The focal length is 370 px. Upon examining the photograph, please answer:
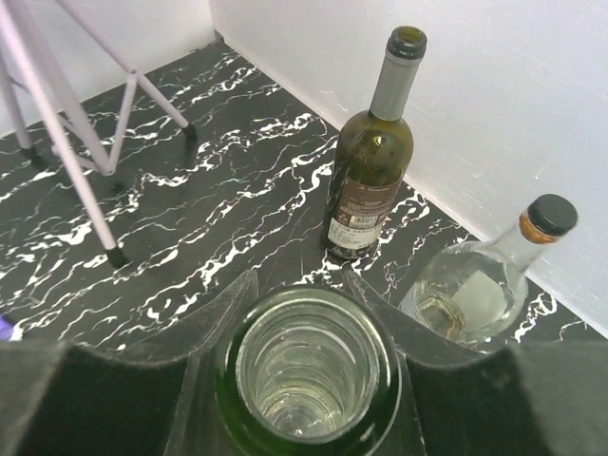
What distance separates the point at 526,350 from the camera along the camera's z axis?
3.3cm

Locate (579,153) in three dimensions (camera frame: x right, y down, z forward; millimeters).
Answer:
(285, -81, 382)

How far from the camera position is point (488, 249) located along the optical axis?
0.989ft

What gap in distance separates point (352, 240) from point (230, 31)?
0.53 meters

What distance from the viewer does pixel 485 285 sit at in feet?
1.01

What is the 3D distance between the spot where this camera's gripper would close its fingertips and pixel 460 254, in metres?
0.23

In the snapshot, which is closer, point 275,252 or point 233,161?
point 275,252

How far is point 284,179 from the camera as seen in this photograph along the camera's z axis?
1.855ft

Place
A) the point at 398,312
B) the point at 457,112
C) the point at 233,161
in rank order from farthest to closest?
the point at 233,161
the point at 457,112
the point at 398,312

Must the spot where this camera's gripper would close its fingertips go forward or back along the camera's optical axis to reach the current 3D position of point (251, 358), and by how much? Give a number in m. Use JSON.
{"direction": "back", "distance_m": 0.065}

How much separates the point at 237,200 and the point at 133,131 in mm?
220

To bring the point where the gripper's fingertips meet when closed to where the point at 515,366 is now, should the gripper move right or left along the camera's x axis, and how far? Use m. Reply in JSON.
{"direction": "right", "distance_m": 0.021}

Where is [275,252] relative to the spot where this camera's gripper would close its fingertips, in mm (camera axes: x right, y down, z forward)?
(-37, 8, 351)

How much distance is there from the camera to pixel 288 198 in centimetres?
54.8

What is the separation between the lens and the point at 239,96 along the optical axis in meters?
0.66

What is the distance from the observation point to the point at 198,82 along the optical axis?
2.194ft

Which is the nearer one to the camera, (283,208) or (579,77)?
(579,77)

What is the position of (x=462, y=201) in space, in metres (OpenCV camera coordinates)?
(0.226, -0.043, 0.532)

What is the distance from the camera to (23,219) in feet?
1.64

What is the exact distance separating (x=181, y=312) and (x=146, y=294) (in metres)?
0.05

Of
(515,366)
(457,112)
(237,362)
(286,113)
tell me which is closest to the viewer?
(515,366)

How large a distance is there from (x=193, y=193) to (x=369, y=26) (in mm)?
331

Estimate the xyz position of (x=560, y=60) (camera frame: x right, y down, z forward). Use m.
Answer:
(0.243, -0.163, 0.349)

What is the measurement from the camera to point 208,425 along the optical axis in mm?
69

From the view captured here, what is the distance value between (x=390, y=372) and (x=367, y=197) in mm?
317

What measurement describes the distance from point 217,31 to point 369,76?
0.40 metres

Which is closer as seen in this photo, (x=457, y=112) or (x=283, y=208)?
(x=457, y=112)
